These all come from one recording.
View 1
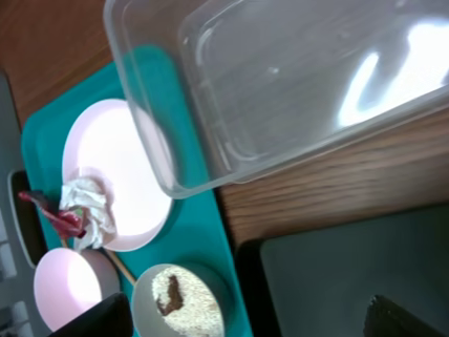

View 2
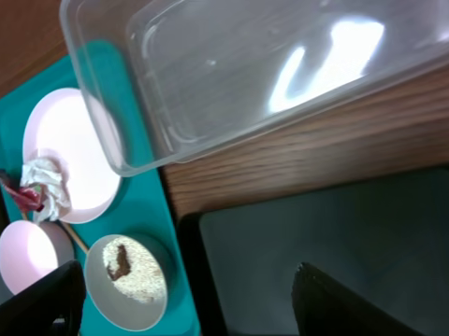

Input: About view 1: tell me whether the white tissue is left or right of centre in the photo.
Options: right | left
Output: left
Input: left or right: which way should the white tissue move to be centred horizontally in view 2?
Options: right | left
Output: right
